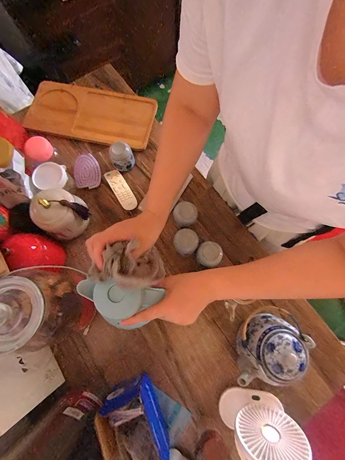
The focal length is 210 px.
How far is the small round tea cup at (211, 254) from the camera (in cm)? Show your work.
Edge pixels: (195, 254), (223, 254)
Real size parallel to the image plane ≈ 6.7 cm
Size in the image = 223 − 195 = 28 px
Distance = focal length × real size / size in the image = 210 × 6.7 / 28 = 50.2 cm
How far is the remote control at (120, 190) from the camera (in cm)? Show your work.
Edge pixels: (109, 171), (133, 209)
Real size parallel to the image plane ≈ 13.4 cm
Size in the image = √((133 − 109)² + (209 − 171)²) = 45 px
Distance = focal length × real size / size in the image = 210 × 13.4 / 45 = 62.5 cm
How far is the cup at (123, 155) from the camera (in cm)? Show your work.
Edge pixels: (122, 141), (122, 172)
Real size parallel to the image plane ≈ 9.0 cm
Size in the image = 172 − 141 = 31 px
Distance = focal length × real size / size in the image = 210 × 9.0 / 31 = 61.0 cm
